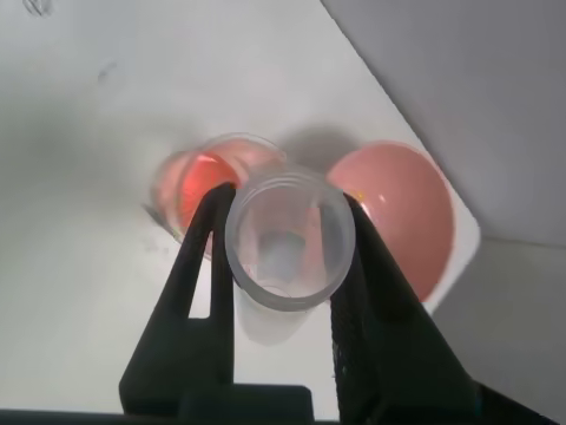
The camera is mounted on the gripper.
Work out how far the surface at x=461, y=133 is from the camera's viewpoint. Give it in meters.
0.383 meters.
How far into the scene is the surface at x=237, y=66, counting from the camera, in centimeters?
33.0 centimeters.
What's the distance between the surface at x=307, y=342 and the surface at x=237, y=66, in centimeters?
26.7 centimeters.
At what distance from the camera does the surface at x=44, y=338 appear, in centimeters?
27.3 centimeters.
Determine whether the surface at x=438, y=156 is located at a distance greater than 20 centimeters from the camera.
Yes.
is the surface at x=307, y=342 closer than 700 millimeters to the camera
Yes.
